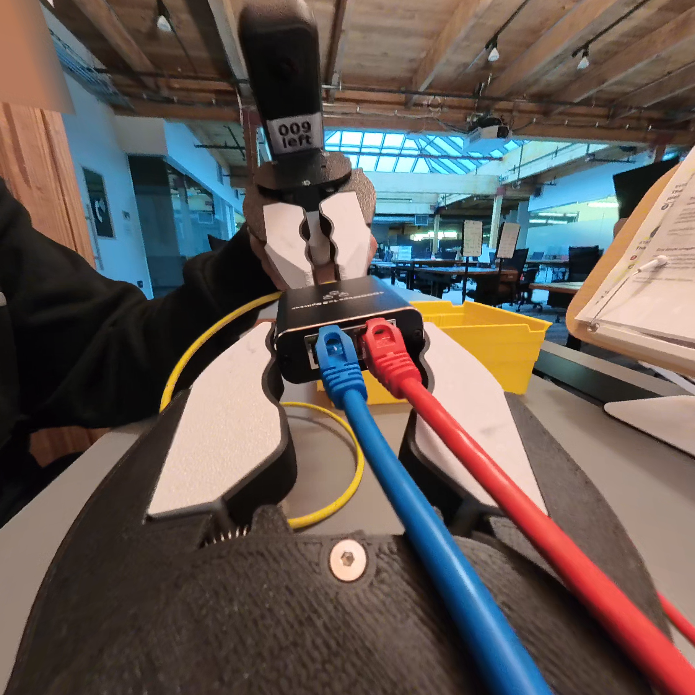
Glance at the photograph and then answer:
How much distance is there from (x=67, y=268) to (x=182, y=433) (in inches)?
15.47

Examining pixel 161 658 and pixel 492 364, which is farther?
pixel 492 364

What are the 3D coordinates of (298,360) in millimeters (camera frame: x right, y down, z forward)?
(-17, 5, 109)

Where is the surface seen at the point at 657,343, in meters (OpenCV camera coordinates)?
(0.278, -0.003, 0.275)

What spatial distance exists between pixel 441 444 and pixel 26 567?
269mm

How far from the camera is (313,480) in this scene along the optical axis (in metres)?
0.262

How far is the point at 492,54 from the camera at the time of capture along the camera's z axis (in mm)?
3691

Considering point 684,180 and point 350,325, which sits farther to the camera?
point 684,180

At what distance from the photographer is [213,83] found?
4387 mm

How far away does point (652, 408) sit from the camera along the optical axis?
1.236 feet

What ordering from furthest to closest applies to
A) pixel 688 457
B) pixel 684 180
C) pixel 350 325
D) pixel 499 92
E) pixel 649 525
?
1. pixel 499 92
2. pixel 684 180
3. pixel 688 457
4. pixel 649 525
5. pixel 350 325

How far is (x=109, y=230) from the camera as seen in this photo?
419.3cm

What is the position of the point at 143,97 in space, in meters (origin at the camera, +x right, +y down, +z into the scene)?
(-2.840, -3.481, 4.294)

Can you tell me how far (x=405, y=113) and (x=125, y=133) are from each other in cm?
423.2

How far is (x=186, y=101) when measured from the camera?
4468 millimetres

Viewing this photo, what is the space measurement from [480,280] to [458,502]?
12.790ft

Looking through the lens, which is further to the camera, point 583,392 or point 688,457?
point 583,392

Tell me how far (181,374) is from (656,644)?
0.374 meters

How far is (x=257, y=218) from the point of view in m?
0.203

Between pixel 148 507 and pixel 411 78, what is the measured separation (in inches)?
239.65

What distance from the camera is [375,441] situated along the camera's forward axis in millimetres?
67

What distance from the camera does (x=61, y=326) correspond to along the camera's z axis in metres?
0.326

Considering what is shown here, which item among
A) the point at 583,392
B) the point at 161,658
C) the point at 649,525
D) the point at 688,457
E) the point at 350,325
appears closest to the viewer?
the point at 161,658
